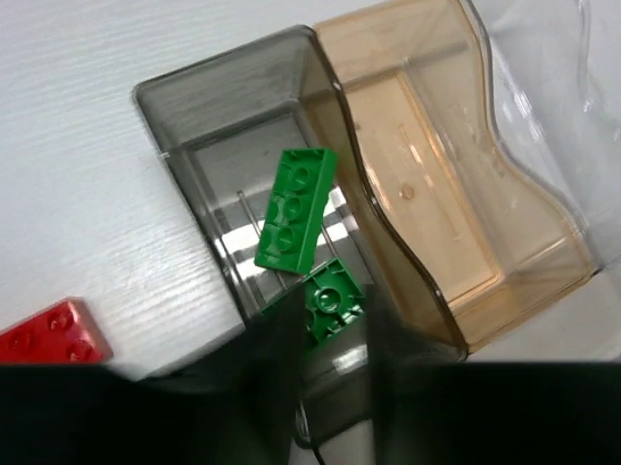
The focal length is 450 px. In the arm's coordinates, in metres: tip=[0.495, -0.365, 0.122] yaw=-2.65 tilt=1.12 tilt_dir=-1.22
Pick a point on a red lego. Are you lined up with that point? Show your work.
Red lego: pixel (61, 334)
Spot straight below the gripper: (293, 310)
Error right in the picture ≈ -0.105 m
Error up in the picture ≈ -0.014 m
Picture right, in the arm's axes = (cos(yaw), sin(yaw)) = (cos(-2.65), sin(-2.65)) = (-0.882, -0.472)
Picture up, in the arm's axes = (-sin(yaw), cos(yaw)) = (0.472, -0.882)
Move = error right × picture right + error up × picture up = -0.105 × (-0.882, -0.472) + (-0.014) × (0.472, -0.882) = (0.086, 0.062) m
Goal = tip + move = (0.495, -0.365) + (0.086, 0.062) = (0.581, -0.303) m
Length of the move = √(0.086² + 0.062²) = 0.106 m
Lined up (within 0.02 m)? 0.106 ≥ 0.02, so no
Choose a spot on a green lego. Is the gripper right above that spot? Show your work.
Green lego: pixel (305, 175)
Spot straight below the gripper: (293, 310)
Error right in the picture ≈ 0.000 m
Error up in the picture ≈ 0.068 m
Picture right, in the arm's axes = (cos(yaw), sin(yaw)) = (cos(-2.65), sin(-2.65)) = (-0.882, -0.472)
Picture up, in the arm's axes = (-sin(yaw), cos(yaw)) = (0.472, -0.882)
Move = error right × picture right + error up × picture up = 0.000 × (-0.882, -0.472) + 0.068 × (0.472, -0.882) = (0.032, -0.060) m
Goal = tip + move = (0.495, -0.365) + (0.032, -0.060) = (0.527, -0.425) m
Length of the move = √(0.032² + (-0.060)²) = 0.068 m
Lined up (within 0.02 m)? 0.068 ≥ 0.02, so no
